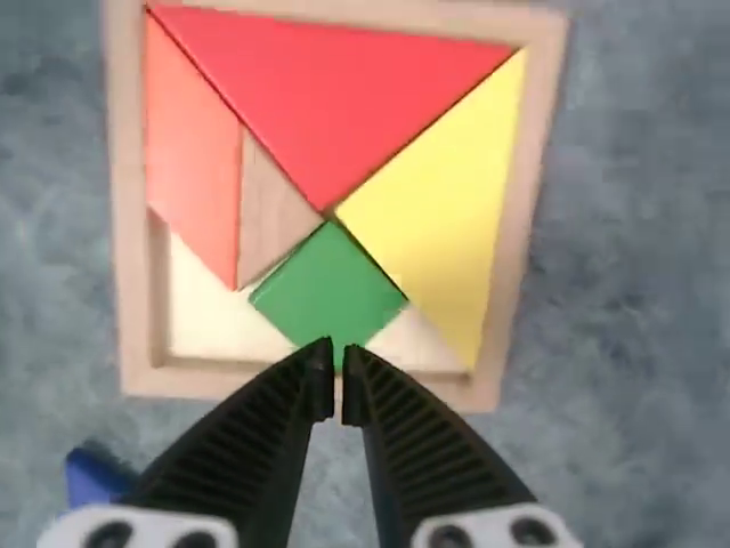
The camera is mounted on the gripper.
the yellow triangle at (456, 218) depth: 0.152 m.
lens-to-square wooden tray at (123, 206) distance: 0.146 m.
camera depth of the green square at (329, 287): 0.154 m.
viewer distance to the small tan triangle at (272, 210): 0.148 m.
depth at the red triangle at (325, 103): 0.140 m.
